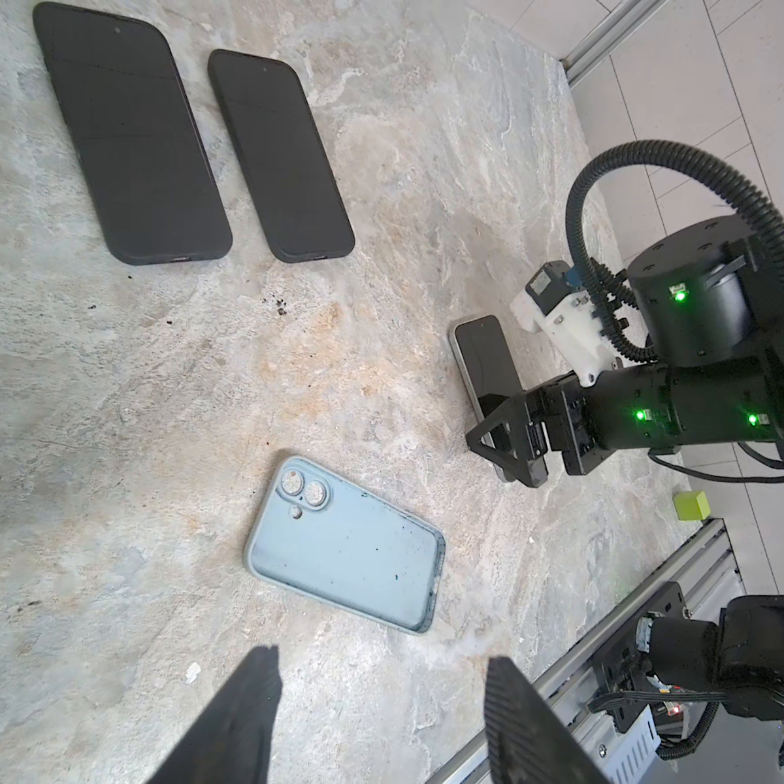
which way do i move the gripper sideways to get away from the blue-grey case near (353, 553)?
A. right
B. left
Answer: A
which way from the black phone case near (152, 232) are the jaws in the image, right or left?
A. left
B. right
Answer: B
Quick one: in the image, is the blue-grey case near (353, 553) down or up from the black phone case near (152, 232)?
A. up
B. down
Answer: B
